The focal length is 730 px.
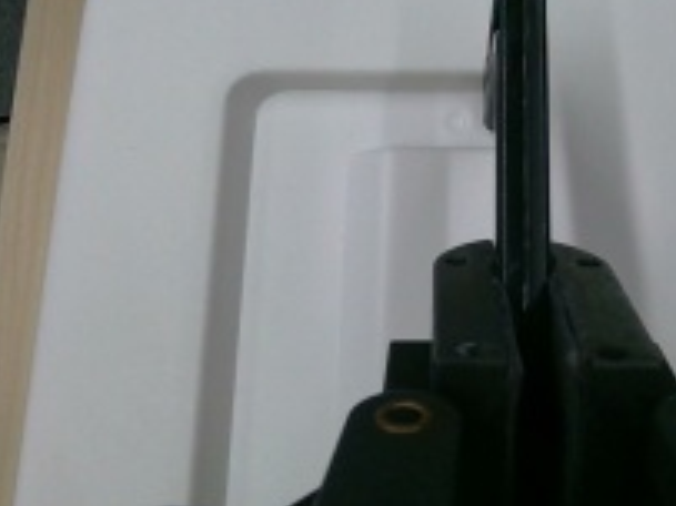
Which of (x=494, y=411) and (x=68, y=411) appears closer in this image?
(x=494, y=411)

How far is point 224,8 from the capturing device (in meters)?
0.194

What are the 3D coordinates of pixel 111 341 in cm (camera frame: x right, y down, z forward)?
(-5.3, 2.1, 18.1)

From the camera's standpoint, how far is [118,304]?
18.2 centimetres

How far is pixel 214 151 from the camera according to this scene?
0.615ft

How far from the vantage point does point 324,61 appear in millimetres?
187

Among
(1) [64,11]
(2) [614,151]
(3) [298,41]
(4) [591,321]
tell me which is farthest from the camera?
(1) [64,11]

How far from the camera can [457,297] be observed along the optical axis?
0.090 m

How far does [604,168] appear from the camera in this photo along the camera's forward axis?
0.168 m

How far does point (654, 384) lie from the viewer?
0.071m

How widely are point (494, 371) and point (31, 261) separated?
357 millimetres

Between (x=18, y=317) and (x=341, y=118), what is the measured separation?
0.843 ft

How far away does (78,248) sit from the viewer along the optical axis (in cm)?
18.7

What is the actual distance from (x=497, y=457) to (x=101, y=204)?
13.9cm

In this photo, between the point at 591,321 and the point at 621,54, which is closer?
the point at 591,321

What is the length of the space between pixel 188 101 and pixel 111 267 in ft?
0.150

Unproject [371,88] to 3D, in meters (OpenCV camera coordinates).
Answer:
(0.009, -0.042, 0.186)
